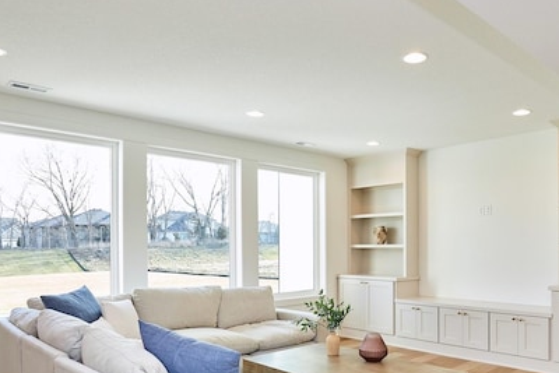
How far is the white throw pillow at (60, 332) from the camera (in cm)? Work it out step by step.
Edges: (36, 326), (81, 341)
True size ≈ 24.9 cm
Apparent size = √((81 − 36)² + (341 − 326)²) = 47 px
Focal length ≈ 480 px
Distance = focal length × true size / apparent size = 480 × 24.9 / 47 = 254.3 cm
